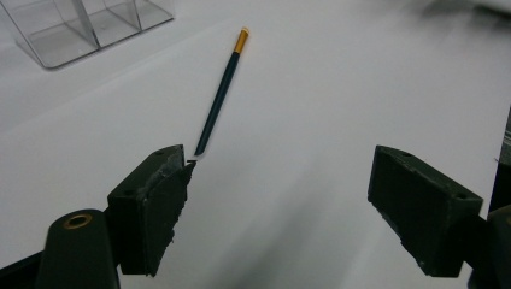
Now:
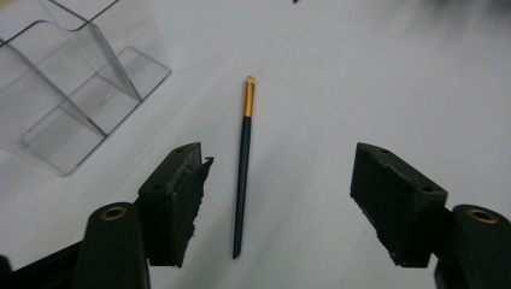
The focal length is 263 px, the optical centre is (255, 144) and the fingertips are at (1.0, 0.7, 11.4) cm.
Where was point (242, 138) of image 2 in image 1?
[228, 66]
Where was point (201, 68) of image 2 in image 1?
[203, 20]
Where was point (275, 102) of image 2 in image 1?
[265, 51]
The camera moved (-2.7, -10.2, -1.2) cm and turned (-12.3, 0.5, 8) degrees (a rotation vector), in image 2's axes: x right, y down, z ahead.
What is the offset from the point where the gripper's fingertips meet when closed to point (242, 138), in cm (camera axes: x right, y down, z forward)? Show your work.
Same point in image 1: (228, 66)
Lens distortion: small
Corrected for the turn = (228, 66) rotated by (12.3, -0.5, -8) degrees = (207, 5)
Parallax in y = 5 - 138 = -133 px
Pixels from centre = 5 - 144 = -139 px
Depth = (focal length * move down - pixels from centre * move ahead) / parallax = (263 * (-10.2) - (-139) * (-1.2)) / (-133) = (-2682.6 - 166.8) / (-133) = -2849.4 / (-133) = 21.4 cm
Right of the camera = (x - centre x) * depth / focal length = (242 - 255) * 21.4 / 263 = -1.1 cm
Down from the camera = (y - centre y) * depth / focal length = (138 - 144) * 21.4 / 263 = -0.5 cm
Offset = (right, down, depth) - fingertips = (-1.1, -0.5, 21.4) - (1.0, 0.7, 11.4) = (-2.1, -1.2, 10.0) cm
Between the fingers? no
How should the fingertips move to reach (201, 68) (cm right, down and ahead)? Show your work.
Same point in image 1: (203, 20)
Lens distortion: small
Corrected for the turn = (203, 20) rotated by (12.3, -0.5, -8) degrees = (170, -48)
Parallax in y = -48 - 68 = -116 px
Pixels from centre = -48 - 144 = -192 px
Depth = (focal length * move down - pixels from centre * move ahead) / parallax = (263 * (-10.2) - (-192) * (-1.2)) / (-116) = (-2682.6 - 230.4) / (-116) = -2913 / (-116) = 25.1 cm
Right of the camera ≈ -5.2 cm
Down from the camera ≈ -7.4 cm
Offset = (right, down, depth) - fingertips = (-5.2, -7.4, 25.1) - (1.0, 0.7, 11.4) = (-6.2, -8.1, 13.7) cm
Between the fingers? no
